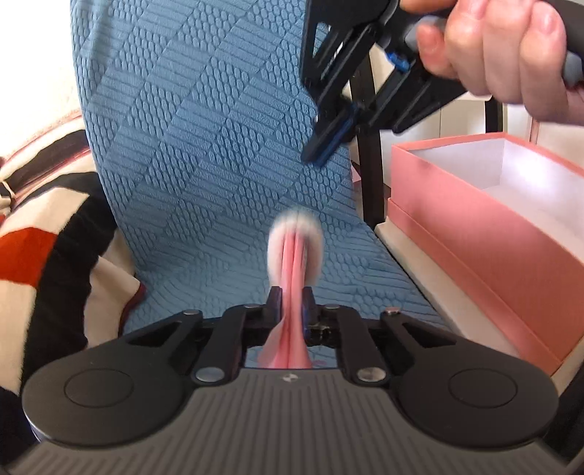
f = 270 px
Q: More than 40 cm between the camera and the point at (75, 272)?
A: no
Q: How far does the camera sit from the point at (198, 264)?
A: approximately 38.1 cm
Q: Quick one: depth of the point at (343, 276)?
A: approximately 34.1 cm
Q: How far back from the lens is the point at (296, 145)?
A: approximately 38.8 cm
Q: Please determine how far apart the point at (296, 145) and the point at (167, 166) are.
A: approximately 18.5 cm
